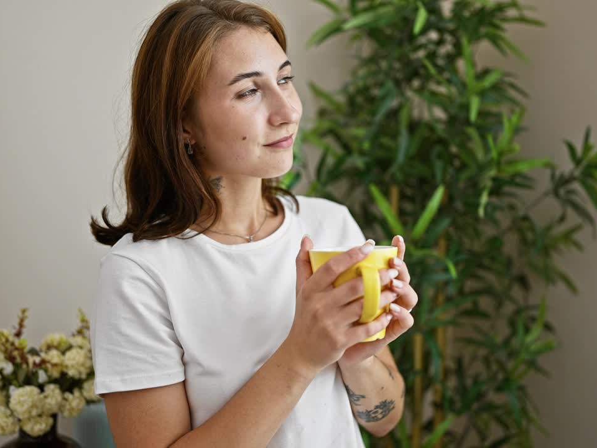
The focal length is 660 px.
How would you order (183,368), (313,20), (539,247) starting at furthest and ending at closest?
(313,20), (539,247), (183,368)

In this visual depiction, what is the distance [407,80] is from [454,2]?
0.87 feet

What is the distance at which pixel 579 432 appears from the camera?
6.54 ft

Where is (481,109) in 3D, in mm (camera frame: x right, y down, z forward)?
(550, -343, 1969)

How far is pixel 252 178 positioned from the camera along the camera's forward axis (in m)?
1.05

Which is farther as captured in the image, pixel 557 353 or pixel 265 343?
pixel 557 353

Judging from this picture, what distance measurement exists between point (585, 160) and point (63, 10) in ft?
4.69

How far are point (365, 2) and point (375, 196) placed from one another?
2.49 feet

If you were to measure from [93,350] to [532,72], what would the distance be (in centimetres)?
170

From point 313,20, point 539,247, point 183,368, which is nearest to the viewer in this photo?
point 183,368

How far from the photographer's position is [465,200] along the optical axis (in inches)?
73.4

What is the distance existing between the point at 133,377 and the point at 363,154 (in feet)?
4.06

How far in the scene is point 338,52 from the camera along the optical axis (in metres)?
2.24

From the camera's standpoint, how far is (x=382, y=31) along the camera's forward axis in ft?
6.52

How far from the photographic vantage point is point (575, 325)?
1.99 m

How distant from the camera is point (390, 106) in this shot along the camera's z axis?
187cm

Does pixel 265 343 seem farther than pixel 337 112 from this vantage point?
No

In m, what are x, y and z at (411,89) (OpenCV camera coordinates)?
(0.34, -0.41, 1.99)

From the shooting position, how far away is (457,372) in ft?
6.58

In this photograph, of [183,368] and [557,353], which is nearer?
[183,368]

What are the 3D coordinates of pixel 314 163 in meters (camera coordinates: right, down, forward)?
(0.06, -0.20, 2.22)

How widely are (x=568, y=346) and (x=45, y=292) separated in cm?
152

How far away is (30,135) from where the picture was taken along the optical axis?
1.60 meters
